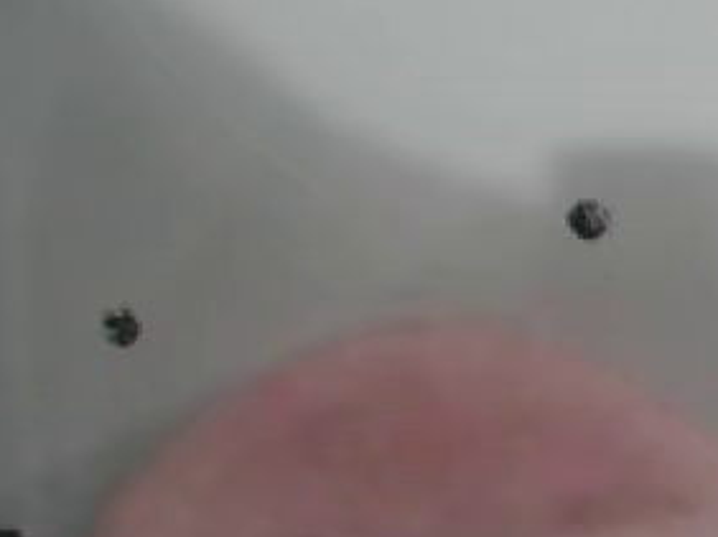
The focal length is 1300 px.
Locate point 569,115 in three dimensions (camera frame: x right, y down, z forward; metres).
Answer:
(0.020, -0.015, 0.124)

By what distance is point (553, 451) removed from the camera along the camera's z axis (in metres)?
0.114

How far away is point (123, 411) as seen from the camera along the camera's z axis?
131 mm

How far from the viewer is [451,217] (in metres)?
0.126

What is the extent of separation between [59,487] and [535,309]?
0.167ft

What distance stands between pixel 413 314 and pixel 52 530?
0.140 ft

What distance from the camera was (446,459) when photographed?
11.3cm

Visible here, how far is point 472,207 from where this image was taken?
12.6 centimetres

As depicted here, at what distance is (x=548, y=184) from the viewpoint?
12.5cm

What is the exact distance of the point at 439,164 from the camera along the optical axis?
0.125 m

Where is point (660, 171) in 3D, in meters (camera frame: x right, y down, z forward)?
(0.029, -0.009, 0.125)

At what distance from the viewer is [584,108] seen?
124 millimetres

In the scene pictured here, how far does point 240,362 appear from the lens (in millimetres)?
130

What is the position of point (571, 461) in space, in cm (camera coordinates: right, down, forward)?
(1.9, 1.7, 11.4)
